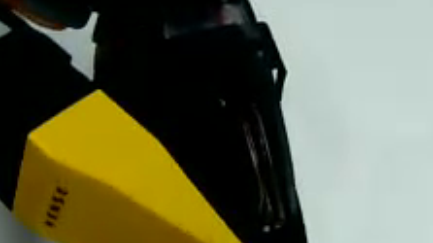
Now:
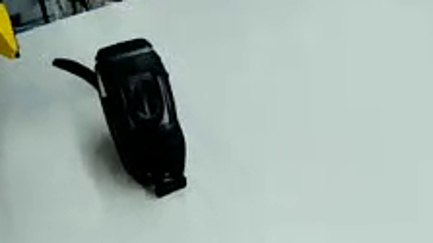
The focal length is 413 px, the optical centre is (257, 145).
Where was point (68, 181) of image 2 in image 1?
hidden
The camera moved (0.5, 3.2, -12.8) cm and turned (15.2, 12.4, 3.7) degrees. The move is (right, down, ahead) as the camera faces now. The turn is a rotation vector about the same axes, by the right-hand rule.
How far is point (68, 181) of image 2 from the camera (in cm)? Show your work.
Same point in image 1: hidden, so can't triangulate
Depth ≈ 27.6 cm
